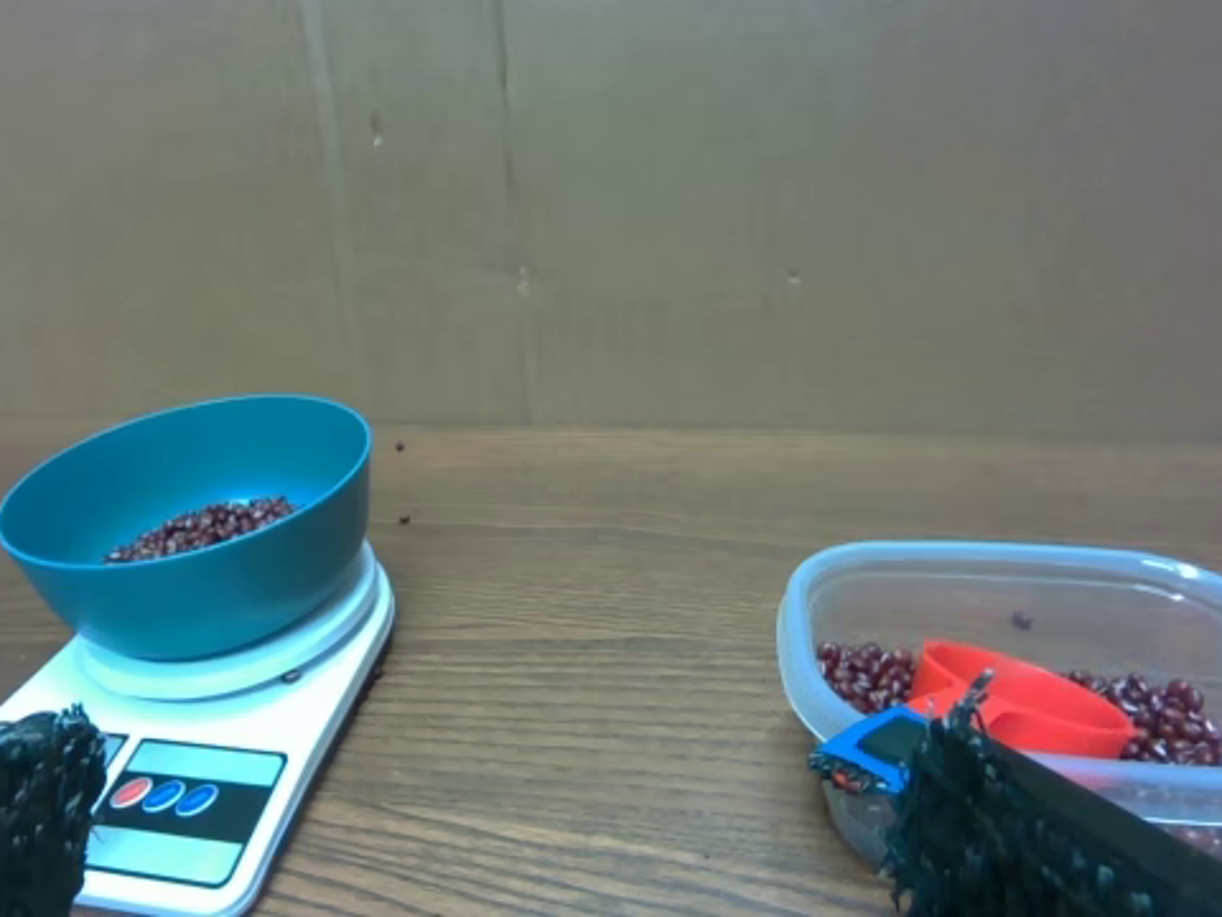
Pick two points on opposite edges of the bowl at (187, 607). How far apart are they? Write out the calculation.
Actual size: about 13.8 cm
Edges: (29, 578), (367, 482)
Apparent size = sqrt((367 - 29)^2 + (578 - 482)^2) = 351 px
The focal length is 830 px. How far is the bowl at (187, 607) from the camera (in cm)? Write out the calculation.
Distance from the camera = focal length * actual size / apparent size = 830 * 13.8 / 351 = 32.6 cm
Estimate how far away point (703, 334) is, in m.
0.598
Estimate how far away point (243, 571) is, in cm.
32.3
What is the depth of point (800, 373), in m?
0.593
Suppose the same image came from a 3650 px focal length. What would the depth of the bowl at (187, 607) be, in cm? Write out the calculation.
Distance from the camera = focal length * actual size / apparent size = 3650 * 13.8 / 351 = 143.5 cm
